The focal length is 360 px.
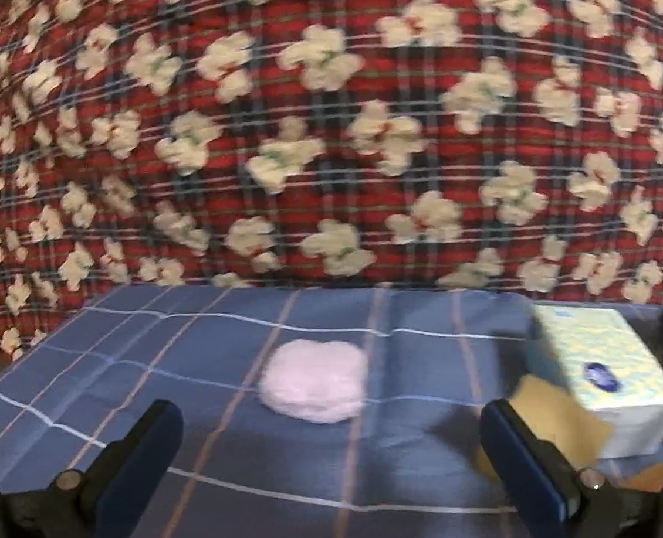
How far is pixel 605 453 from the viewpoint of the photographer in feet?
0.525

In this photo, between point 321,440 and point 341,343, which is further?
point 341,343

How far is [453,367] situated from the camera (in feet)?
0.892

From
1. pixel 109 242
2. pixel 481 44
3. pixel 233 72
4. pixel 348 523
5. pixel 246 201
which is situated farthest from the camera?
pixel 109 242

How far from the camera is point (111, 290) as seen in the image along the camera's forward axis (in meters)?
0.447

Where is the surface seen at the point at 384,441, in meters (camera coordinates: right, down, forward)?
(0.033, 0.107, 0.202)

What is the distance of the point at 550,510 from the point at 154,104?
446 mm

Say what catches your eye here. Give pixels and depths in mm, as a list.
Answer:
- tissue box (606,388): 158 mm
- pink fluffy puff (314,388): 218 mm
- yellow sponge (550,416): 143 mm
- blue checked cloth (234,532): 143 mm

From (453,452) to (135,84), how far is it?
0.466 metres

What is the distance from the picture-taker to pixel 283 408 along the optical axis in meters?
0.217

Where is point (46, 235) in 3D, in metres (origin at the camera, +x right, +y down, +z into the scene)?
(-0.475, -0.068, 0.459)

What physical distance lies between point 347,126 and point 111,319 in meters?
0.336

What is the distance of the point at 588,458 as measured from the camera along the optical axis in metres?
0.115

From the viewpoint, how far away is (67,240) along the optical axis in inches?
18.27

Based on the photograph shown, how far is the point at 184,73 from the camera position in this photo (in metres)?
0.322

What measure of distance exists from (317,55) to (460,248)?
0.250 m

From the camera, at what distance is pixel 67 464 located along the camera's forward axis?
0.547 ft

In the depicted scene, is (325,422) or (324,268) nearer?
(325,422)
